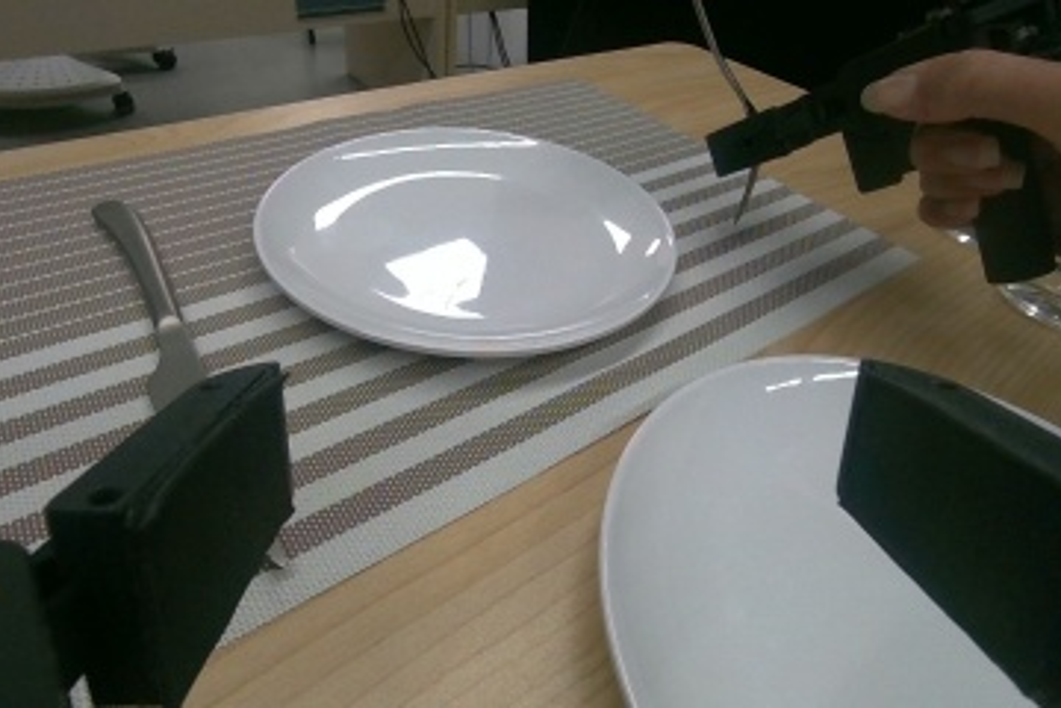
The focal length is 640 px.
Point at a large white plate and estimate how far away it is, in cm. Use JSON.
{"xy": [458, 240], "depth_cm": 32.1}
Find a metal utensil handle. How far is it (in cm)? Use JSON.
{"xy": [116, 213], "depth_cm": 30.6}
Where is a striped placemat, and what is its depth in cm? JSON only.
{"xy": [422, 432], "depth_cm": 23.3}
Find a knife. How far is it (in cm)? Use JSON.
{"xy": [190, 367], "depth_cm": 24.0}
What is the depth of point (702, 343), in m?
0.284
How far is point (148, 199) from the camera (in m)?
0.333
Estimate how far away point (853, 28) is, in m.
1.151
